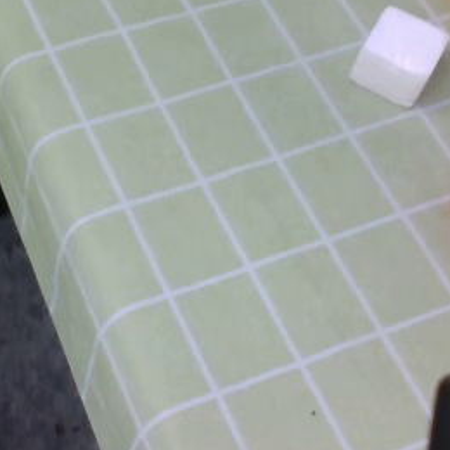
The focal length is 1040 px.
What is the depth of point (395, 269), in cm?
47.7
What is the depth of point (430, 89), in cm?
53.2
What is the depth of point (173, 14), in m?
0.55
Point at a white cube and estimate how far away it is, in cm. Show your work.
Pixel: (402, 51)
Endpoints: (379, 93), (418, 20)
Size in pixels = √((418 - 379)² + (93 - 20)²) = 83 px
Actual size ≈ 4.0 cm
Depth = focal length · actual size / size in pixels = 1040 · 4.0 / 83 = 50.1 cm
